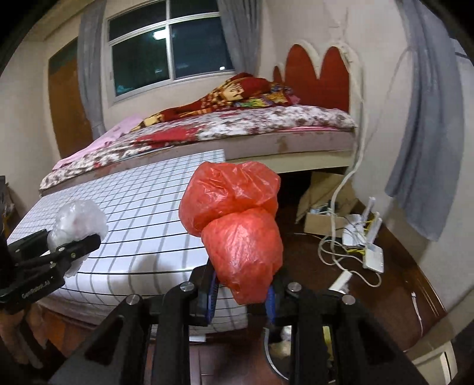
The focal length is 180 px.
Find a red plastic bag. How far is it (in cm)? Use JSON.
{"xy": [244, 246], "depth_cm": 8.6}
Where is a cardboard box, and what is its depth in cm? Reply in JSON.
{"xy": [323, 185], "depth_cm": 93.3}
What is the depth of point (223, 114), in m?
1.06
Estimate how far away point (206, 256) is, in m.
0.24
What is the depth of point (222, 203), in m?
0.10
